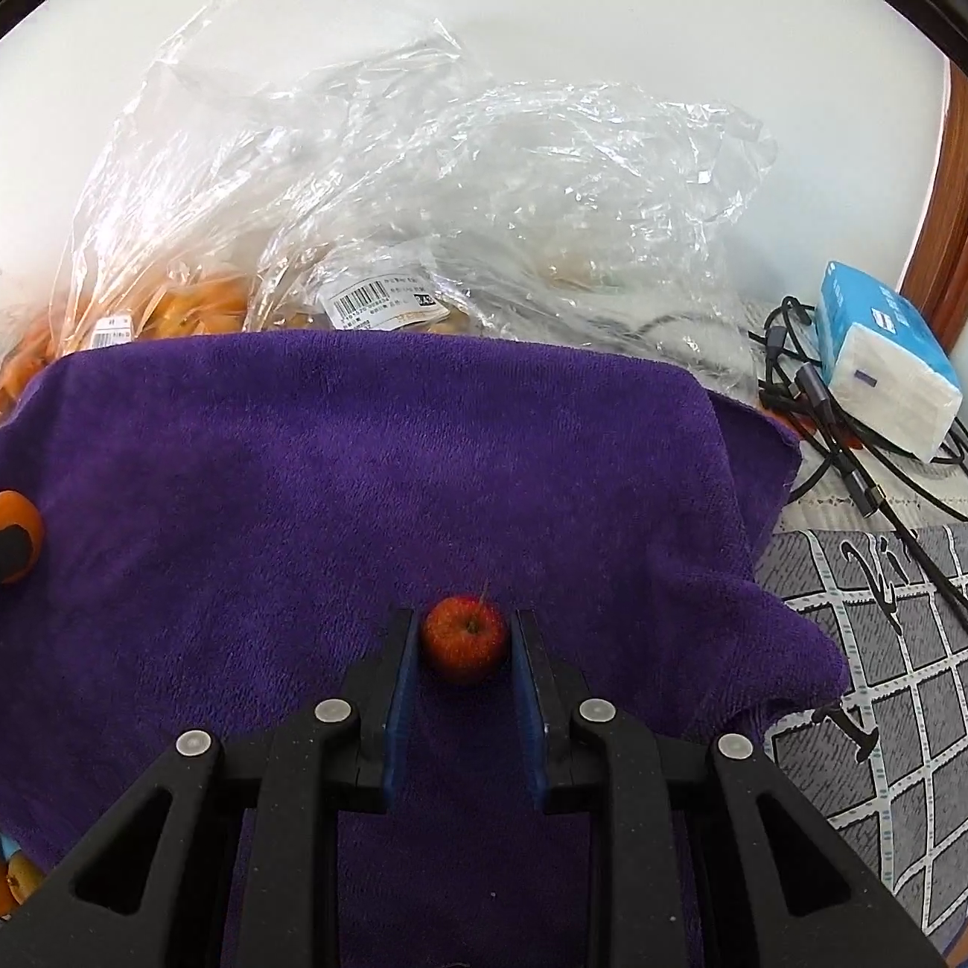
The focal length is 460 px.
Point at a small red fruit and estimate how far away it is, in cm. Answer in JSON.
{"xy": [465, 637], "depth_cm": 11.0}
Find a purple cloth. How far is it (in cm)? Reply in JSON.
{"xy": [241, 502], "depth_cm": 15.7}
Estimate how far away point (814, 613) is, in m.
0.122
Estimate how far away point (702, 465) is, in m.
0.127
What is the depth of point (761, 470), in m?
0.147
